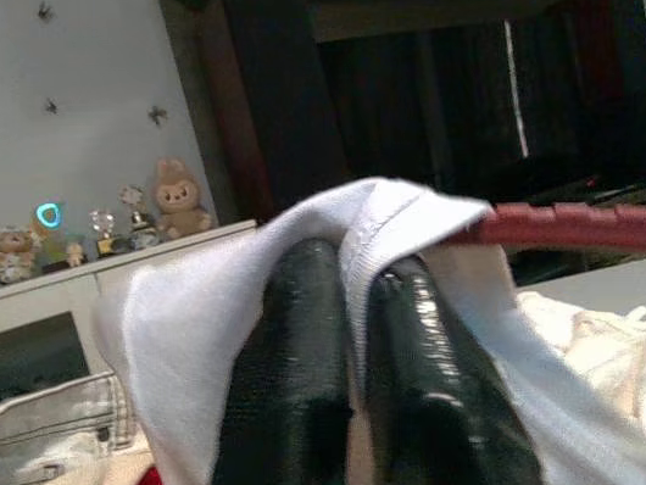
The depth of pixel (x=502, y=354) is 10.0 cm.
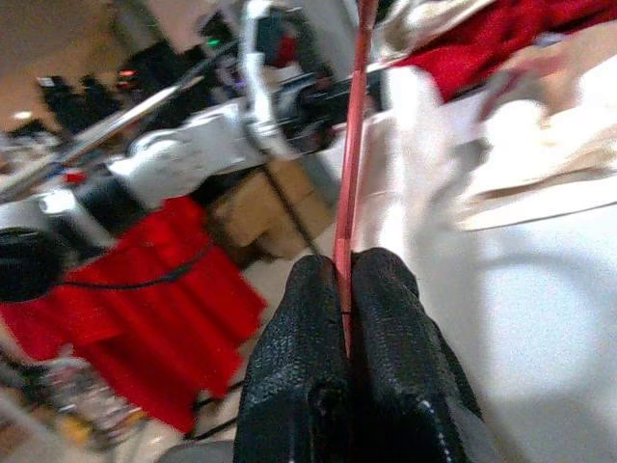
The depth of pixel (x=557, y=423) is 12.0 cm.
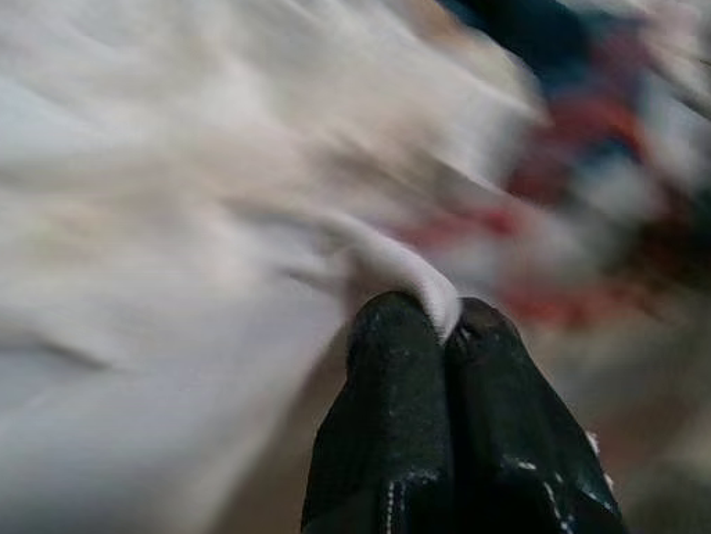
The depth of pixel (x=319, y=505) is 6.1 cm.
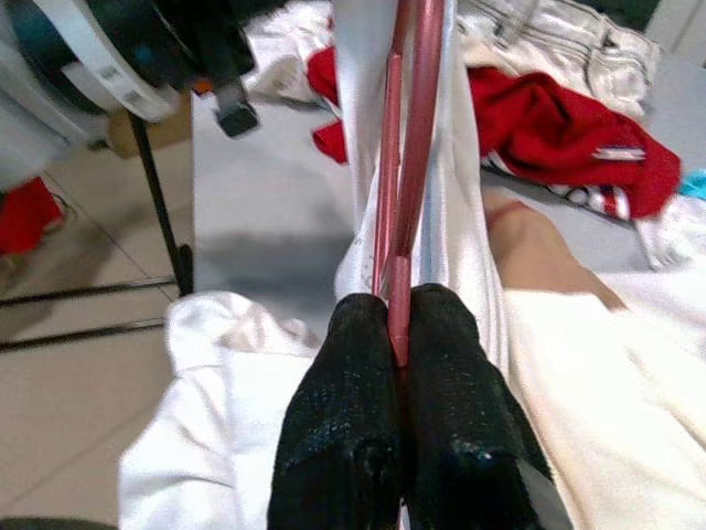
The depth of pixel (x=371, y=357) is 7.0 cm.
